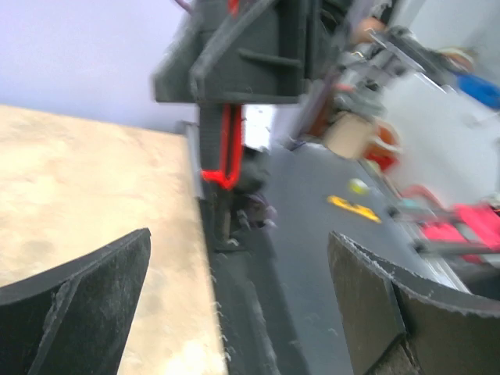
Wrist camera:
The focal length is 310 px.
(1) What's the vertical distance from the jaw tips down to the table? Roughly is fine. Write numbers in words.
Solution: two hundred eighty-seven millimetres
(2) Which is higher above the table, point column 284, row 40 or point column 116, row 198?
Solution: point column 284, row 40
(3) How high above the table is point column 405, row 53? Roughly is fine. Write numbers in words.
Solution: three hundred forty-seven millimetres
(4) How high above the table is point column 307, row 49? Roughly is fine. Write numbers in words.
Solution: three hundred fifty-nine millimetres
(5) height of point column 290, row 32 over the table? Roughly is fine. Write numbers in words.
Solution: three hundred sixty-five millimetres
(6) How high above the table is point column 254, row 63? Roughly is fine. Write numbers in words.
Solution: three hundred forty-eight millimetres
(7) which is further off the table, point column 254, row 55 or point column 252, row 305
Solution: point column 254, row 55
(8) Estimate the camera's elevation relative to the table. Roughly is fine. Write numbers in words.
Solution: three hundred ninety-six millimetres
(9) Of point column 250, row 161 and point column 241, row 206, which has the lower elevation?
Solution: point column 241, row 206
